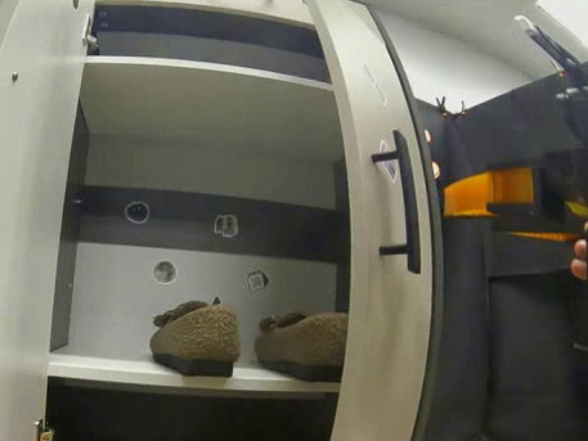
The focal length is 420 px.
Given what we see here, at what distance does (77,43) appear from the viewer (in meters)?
0.419

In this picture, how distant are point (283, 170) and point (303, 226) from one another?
0.127 meters

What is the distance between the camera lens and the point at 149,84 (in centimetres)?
55.5

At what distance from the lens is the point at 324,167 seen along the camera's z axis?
83.2 centimetres

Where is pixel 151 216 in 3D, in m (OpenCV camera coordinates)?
(-0.248, -0.010, 0.693)

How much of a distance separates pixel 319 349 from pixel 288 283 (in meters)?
0.340

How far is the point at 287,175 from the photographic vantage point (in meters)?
0.800

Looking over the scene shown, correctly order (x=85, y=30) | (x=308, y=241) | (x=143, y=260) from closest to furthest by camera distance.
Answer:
(x=85, y=30)
(x=143, y=260)
(x=308, y=241)

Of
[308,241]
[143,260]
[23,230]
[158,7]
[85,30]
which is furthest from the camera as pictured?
[308,241]

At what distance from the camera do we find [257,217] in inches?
29.91

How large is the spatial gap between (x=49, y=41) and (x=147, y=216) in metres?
0.440

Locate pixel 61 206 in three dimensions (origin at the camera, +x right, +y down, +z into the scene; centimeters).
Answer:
(-24.4, -2.5, 39.0)

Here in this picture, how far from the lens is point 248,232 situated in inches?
29.45

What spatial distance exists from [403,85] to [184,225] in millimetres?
466

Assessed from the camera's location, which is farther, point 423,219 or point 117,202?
point 117,202

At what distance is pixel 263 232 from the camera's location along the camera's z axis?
0.757 m

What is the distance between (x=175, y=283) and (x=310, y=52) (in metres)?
0.546

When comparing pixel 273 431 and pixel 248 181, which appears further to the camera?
pixel 248 181

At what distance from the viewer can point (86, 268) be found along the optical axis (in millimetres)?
634

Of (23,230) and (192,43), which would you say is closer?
(23,230)

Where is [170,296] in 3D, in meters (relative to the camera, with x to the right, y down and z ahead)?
(-0.213, 0.149, 0.675)

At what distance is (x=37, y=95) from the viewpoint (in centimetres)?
28.0

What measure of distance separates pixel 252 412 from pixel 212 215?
1.310 feet
